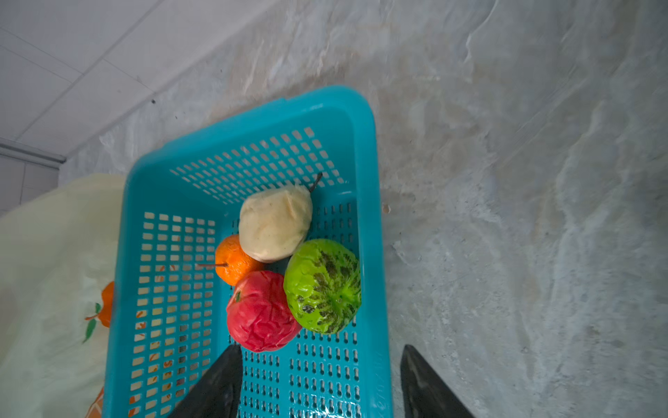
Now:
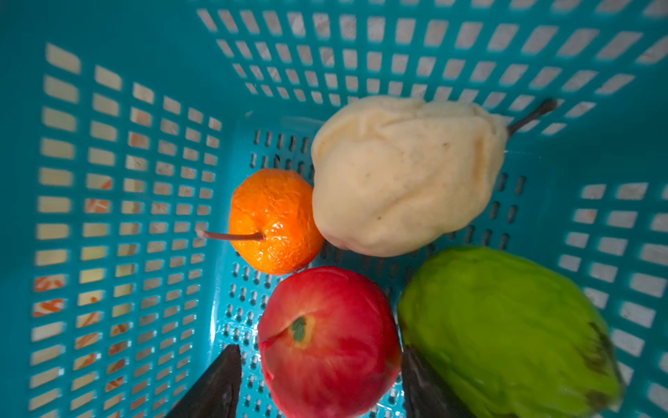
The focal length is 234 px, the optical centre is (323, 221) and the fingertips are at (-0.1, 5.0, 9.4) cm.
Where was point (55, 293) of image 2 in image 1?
[143, 319]
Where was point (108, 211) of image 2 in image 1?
[163, 280]
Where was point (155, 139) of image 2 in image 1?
[183, 236]
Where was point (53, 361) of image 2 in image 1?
[141, 364]
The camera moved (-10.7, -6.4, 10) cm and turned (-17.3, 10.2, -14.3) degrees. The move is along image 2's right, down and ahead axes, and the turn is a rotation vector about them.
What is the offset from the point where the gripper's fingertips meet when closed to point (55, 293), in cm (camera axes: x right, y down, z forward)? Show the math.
In image 1: (143, 319)
Lens distortion: small, but non-square pixels can throw off triangulation
Depth ≈ 10.2 cm
Right of the camera ≈ -11.8 cm
Down from the camera ≈ 2.9 cm
From the fingertips = (right, down, depth) − fingertips = (-11.8, 2.9, 10.2) − (-0.1, 5.0, 9.4) = (-11.7, -2.1, 0.8) cm
Would closing now pinch that exact spot? no
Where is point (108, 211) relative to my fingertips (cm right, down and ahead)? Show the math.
In image 1: (163, 280)
Lens distortion: small, but non-square pixels can throw off triangulation
Depth ≈ 11.1 cm
Right of the camera = (x − centre x) × depth ÷ focal length = (108 − 323) × 11.1 ÷ 234 = -10.2 cm
Down from the camera = (y − centre y) × depth ÷ focal length = (211 − 221) × 11.1 ÷ 234 = -0.5 cm
From the fingertips = (right, down, depth) − fingertips = (-10.2, -0.5, 11.1) − (-0.1, 5.0, 9.4) = (-10.1, -5.5, 1.7) cm
Would closing now pinch that exact spot? no
